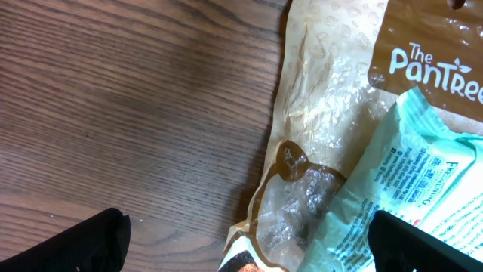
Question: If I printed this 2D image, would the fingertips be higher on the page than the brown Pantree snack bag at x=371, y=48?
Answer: No.

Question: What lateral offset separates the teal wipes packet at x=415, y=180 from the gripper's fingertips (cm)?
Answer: Right: 6.7 cm.

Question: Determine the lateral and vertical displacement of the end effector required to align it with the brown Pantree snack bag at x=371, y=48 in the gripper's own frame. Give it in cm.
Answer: Right: 6.1 cm, up: 5.9 cm.

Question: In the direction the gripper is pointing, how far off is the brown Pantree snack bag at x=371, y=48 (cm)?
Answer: 5.0 cm.

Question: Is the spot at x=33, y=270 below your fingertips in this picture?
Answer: Yes.

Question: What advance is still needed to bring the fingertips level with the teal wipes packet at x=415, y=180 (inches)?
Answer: 0.2 in.

